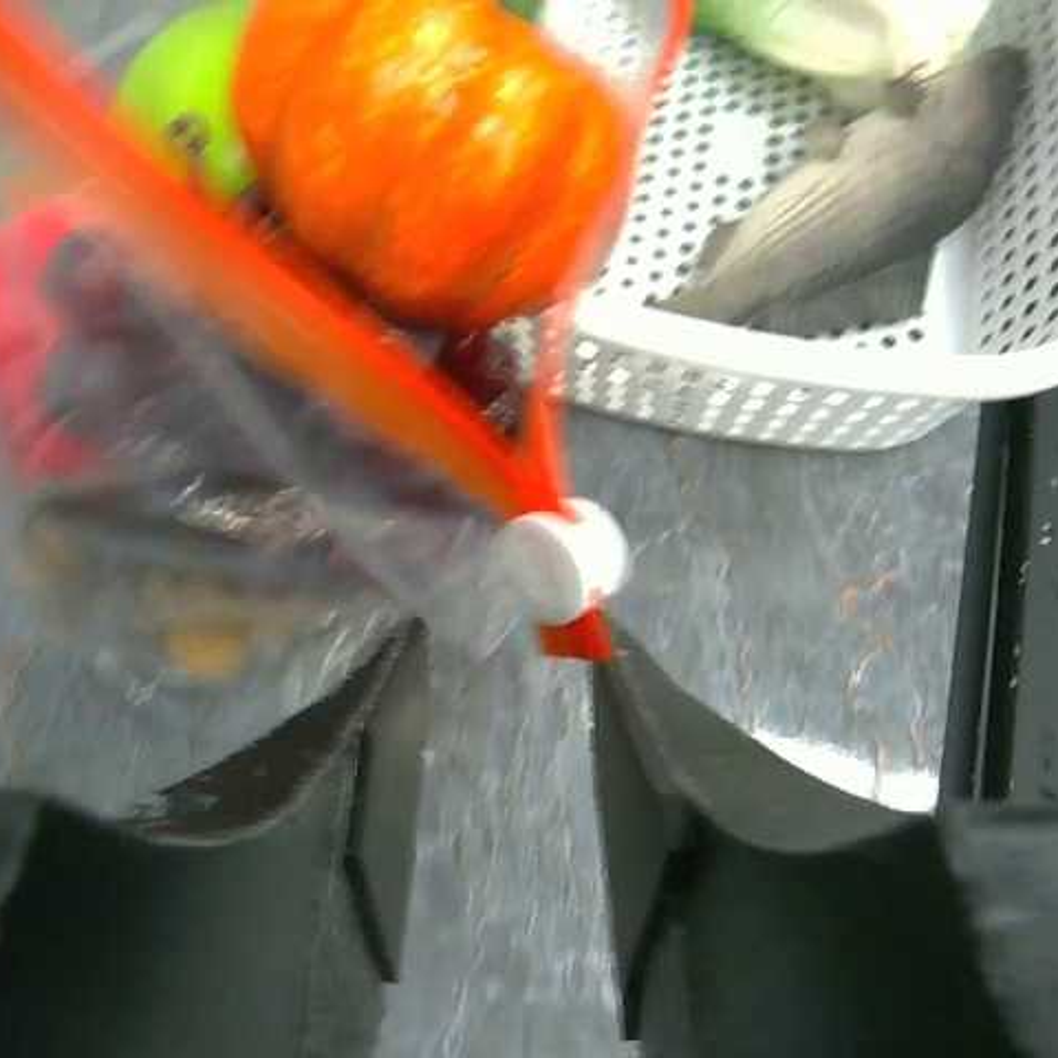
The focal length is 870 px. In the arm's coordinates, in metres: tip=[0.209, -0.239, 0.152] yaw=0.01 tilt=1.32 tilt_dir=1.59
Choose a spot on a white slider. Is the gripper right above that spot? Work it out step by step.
White slider: pixel (554, 565)
Where the gripper would land: (508, 640)
Gap right in the picture ~ 0.007 m
Gap up in the picture ~ -0.002 m
Picture right, in the arm's axes = (cos(yaw), sin(yaw)) = (cos(0.01), sin(0.01)) = (1.000, 0.010)
Picture up, in the arm's axes = (-sin(yaw), cos(yaw)) = (-0.010, 1.000)
Move = gap right * picture right + gap up * picture up = 0.007 * (1.000, 0.010) + (-0.002) * (-0.010, 1.000) = (0.007, -0.002) m
New position = tip + move = (0.209, -0.239) + (0.007, -0.002) = (0.216, -0.241) m
Length of the move = sqrt(0.007**2 + (-0.002)**2) = 0.007 m
Lined up (within 0.02 m)? 0.007 < 0.02, so yes
